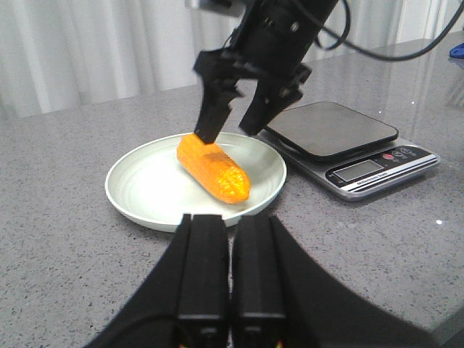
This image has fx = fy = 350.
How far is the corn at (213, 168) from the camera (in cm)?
38.7
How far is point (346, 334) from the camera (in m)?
0.061
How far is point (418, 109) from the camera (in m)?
0.597
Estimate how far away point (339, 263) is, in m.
0.301
